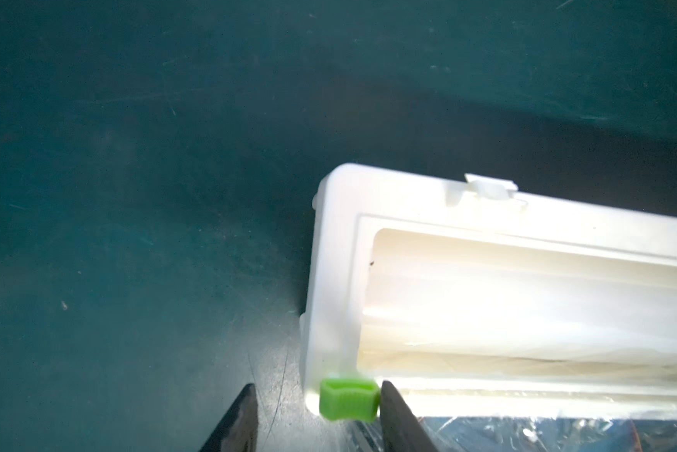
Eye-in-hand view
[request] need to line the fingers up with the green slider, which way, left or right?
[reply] Right
